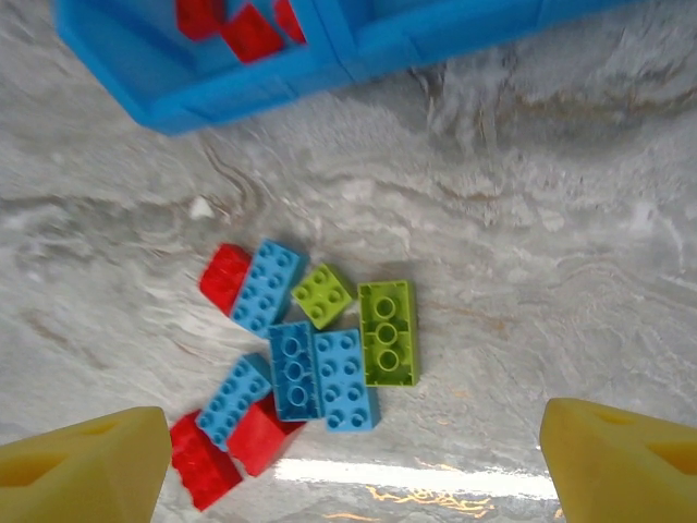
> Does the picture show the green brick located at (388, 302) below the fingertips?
No
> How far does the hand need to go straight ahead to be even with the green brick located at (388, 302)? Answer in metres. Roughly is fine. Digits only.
0.16
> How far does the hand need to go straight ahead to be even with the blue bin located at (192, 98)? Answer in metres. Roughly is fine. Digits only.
0.23
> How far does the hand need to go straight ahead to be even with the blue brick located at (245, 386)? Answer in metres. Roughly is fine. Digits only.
0.16
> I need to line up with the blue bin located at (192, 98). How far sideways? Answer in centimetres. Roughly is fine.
left by 10
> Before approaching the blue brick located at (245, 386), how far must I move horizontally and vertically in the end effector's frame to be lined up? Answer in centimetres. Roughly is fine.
left by 7; down by 13
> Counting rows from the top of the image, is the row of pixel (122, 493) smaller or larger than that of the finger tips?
Larger
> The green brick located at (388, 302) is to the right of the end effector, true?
Yes
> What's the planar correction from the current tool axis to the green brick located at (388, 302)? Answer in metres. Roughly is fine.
right by 0.02; down by 0.07
